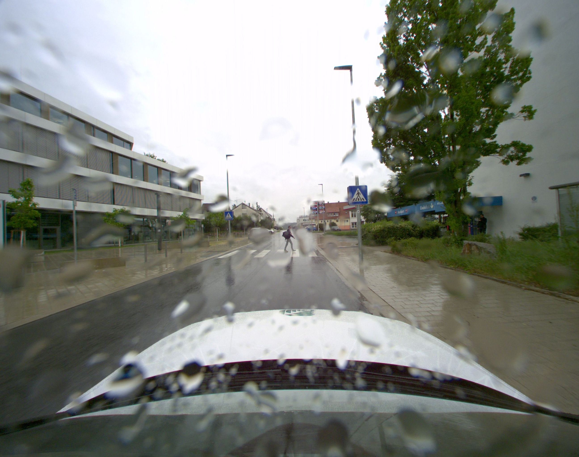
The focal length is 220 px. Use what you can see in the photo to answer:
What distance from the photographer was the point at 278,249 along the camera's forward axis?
51.3 ft

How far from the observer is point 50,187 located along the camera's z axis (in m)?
23.7

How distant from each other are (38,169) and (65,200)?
3679 mm

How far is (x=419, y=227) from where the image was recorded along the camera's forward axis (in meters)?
15.2

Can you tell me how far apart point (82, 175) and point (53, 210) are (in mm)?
4965

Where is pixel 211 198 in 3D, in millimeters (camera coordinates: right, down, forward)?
(-6907, -2391, 18185)

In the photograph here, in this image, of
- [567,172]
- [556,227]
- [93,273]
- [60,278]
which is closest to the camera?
[556,227]

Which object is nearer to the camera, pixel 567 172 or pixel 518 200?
pixel 567 172

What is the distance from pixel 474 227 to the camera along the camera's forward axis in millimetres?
16224

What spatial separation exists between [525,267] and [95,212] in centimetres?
3853

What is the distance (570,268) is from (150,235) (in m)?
53.5

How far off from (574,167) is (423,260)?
9.57 meters

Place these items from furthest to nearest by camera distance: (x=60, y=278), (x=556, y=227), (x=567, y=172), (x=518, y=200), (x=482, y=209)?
(x=482, y=209)
(x=518, y=200)
(x=567, y=172)
(x=60, y=278)
(x=556, y=227)

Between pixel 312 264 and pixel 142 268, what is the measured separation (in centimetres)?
704

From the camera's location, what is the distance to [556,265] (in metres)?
4.44

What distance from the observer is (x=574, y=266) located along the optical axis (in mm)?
4095

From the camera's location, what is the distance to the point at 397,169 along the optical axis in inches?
317

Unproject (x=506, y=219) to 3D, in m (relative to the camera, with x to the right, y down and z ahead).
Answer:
(13.39, -0.45, 13.60)

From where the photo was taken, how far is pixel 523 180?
12.5 meters

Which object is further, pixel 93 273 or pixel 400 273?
pixel 93 273

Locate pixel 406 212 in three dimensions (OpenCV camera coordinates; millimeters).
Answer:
(14269, -1780, 27459)

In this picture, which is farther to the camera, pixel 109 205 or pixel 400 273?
pixel 109 205

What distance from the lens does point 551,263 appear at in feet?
14.9
